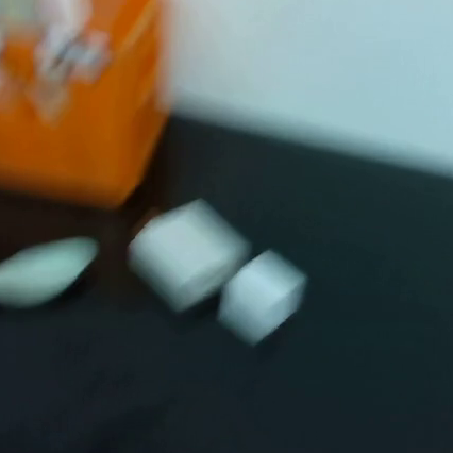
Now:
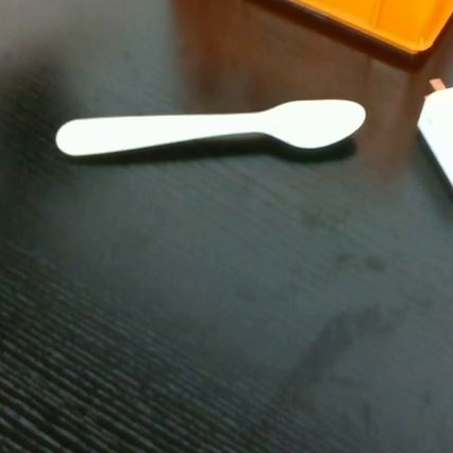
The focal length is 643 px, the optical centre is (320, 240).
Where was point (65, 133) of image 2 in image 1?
out of view
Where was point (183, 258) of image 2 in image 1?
out of view
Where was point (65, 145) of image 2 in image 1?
out of view
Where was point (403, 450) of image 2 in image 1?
out of view
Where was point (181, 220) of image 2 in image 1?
out of view
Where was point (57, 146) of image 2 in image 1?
out of view
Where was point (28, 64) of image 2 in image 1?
out of view
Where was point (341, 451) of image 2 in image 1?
out of view
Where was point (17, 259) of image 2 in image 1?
out of view
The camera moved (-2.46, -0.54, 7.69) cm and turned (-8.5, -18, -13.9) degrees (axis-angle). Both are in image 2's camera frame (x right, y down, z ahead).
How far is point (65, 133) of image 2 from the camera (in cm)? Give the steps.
Match in image 1: out of view, so can't triangulate
Estimated depth ≈ 33.5 cm
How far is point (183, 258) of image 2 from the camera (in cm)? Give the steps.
Match in image 1: out of view, so can't triangulate
Estimated depth ≈ 30.7 cm
